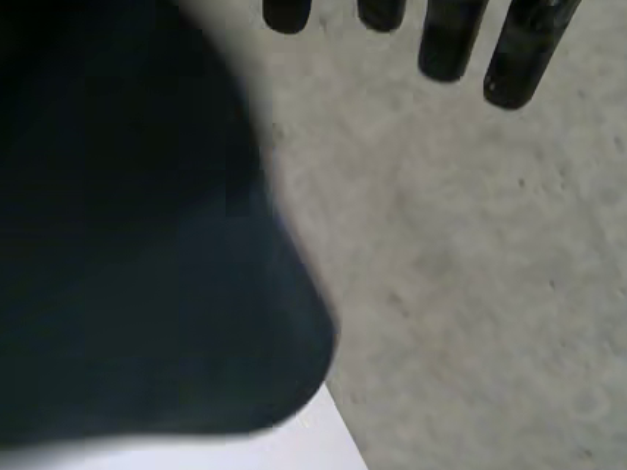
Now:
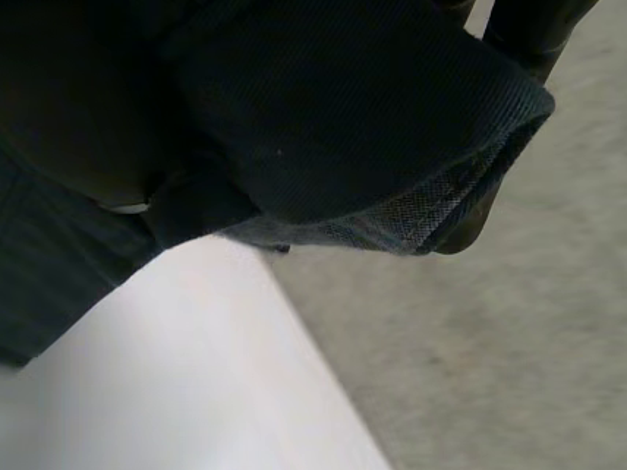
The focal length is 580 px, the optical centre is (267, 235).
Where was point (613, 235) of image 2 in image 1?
[595, 191]
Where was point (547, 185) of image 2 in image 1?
[538, 131]
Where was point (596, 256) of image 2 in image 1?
[575, 212]
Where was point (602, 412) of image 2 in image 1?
[551, 364]
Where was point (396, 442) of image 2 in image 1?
[343, 377]
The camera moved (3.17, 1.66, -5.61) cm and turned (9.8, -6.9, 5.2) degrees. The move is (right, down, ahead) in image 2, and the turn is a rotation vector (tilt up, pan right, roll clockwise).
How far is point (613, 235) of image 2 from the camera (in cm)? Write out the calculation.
Match in image 1: (595, 191)
Lens distortion: small
With the camera's turn undone = (595, 191) rotated by (-9.8, 6.9, -5.2) degrees = (692, 256)
Shift in x = 692 - 613 = 79 px
Pixels from centre = 692 - 267 = 425 px
Depth = (focal length · move right - pixels from centre · move ahead) / shift = (580 · 3.17 - 425 · (-5.61)) / 79 = (1838.6 - (-2384.25)) / 79 = 4222.85 / 79 = 53.5 cm
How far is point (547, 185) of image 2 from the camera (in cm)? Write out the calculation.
Match in image 1: (538, 131)
Lens distortion: small
With the camera's turn undone = (538, 131) rotated by (-9.8, 6.9, -5.2) degrees = (615, 199)
Shift in x = 615 - 547 = 68 px
Pixels from centre = 615 - 267 = 348 px
Depth = (focal length · move right - pixels from centre · move ahead) / shift = (580 · 3.17 - 348 · (-5.61)) / 68 = (1838.6 - (-1952.28)) / 68 = 3790.88 / 68 = 55.7 cm
